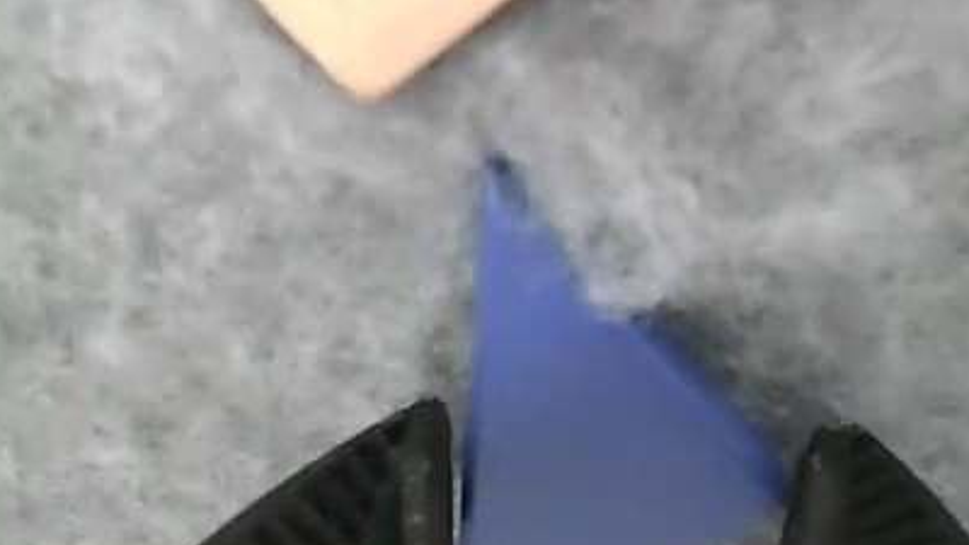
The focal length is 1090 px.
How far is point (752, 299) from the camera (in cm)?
10.9
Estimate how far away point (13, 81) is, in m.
0.10
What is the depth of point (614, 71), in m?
0.10
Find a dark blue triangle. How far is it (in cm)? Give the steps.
Pixel: (616, 471)
Edges: (469, 428), (769, 446)
Span in the image = sqrt((769 - 469)^2 + (446 - 428)^2) = 301 px
True span ≈ 3.2 cm
Depth = focal length * true span / span in the image = 1090 * 3.2 / 301 = 11.6 cm
